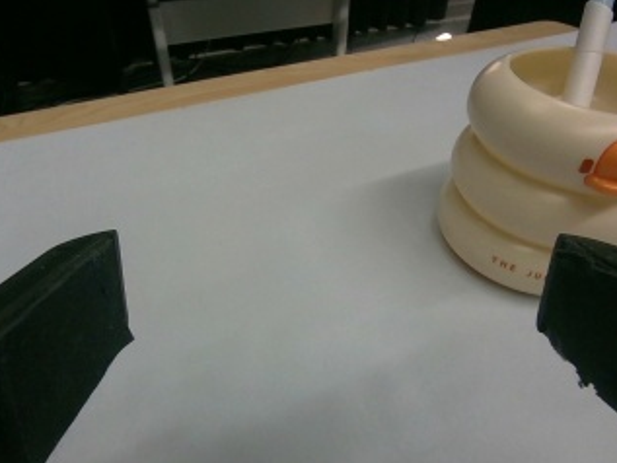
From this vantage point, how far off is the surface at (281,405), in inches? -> About 7.0 in.
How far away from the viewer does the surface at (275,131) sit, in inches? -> Approximately 13.6 in.
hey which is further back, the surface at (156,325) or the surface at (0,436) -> The surface at (156,325) is more distant.
